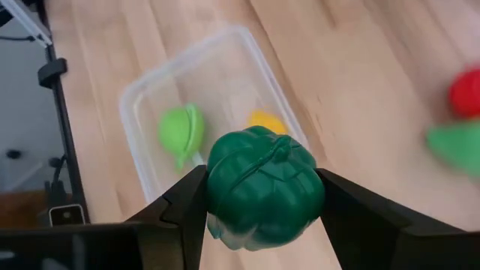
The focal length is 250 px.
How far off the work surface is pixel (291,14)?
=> It's 0.0 inches up.
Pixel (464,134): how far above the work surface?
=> Its height is 1.4 inches.
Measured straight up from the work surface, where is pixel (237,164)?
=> Its height is 8.1 inches.
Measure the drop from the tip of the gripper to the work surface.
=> I'd estimate 7.1 inches.
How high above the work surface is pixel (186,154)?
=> It's 1.4 inches up.
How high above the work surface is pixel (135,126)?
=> It's 2.5 inches up.
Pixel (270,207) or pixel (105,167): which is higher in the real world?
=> It's pixel (270,207).
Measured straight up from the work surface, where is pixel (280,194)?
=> It's 8.1 inches up.
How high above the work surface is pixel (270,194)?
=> It's 8.1 inches up.
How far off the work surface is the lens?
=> The camera is at 11.4 inches.
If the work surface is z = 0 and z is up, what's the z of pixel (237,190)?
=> Its height is 8.2 inches.
